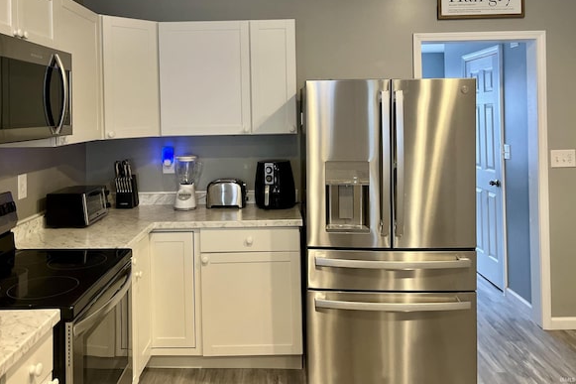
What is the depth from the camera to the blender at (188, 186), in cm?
313.3
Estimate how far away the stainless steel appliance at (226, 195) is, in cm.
305.1
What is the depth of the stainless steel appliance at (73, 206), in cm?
262.5
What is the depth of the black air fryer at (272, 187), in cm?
298.2
